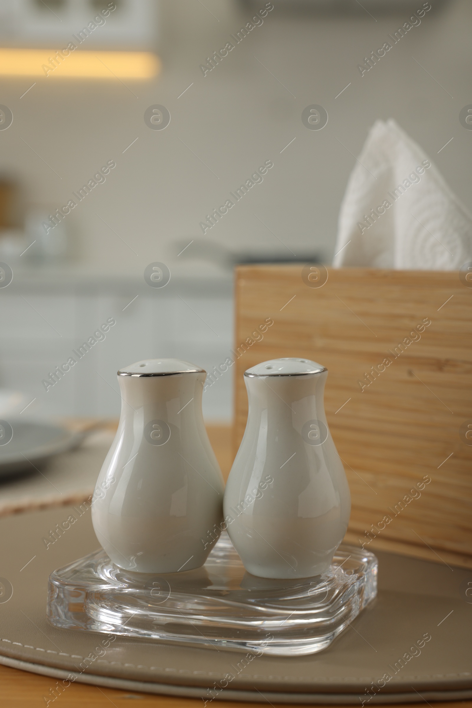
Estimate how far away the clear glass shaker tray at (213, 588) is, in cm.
64.4
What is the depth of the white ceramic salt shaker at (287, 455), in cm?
65.3
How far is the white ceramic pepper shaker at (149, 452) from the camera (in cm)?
65.8
